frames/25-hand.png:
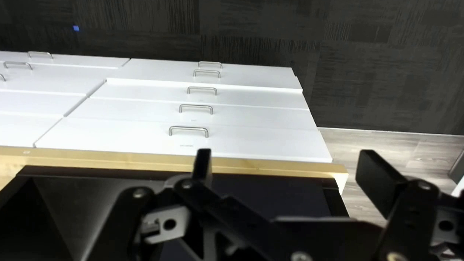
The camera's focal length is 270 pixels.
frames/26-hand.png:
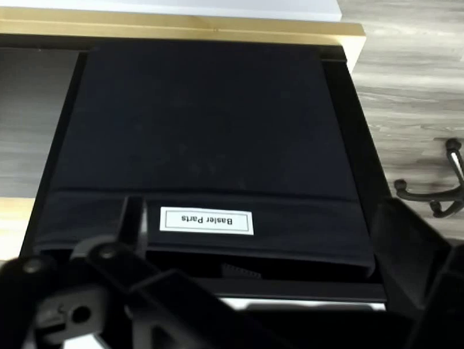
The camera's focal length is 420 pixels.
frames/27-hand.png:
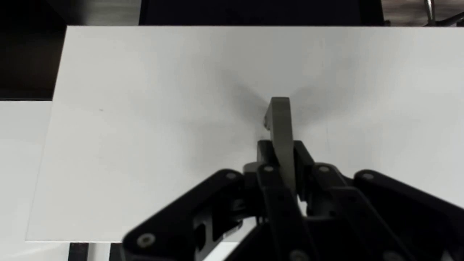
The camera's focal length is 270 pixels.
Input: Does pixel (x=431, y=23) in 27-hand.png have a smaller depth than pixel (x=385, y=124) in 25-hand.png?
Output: No.
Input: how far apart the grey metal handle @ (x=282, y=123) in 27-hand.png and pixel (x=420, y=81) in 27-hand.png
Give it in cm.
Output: Around 13.4 cm.
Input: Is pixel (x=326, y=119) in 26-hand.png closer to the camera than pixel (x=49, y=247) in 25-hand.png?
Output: Yes.
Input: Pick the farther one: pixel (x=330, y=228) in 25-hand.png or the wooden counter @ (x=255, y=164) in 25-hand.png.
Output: The wooden counter @ (x=255, y=164) in 25-hand.png.
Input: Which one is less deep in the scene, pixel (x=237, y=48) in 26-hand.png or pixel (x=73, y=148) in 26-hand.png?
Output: Pixel (x=73, y=148) in 26-hand.png.
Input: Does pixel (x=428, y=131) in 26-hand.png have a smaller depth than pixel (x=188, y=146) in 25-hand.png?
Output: No.
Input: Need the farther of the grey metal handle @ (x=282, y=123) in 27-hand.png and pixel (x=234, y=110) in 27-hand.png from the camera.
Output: Pixel (x=234, y=110) in 27-hand.png.
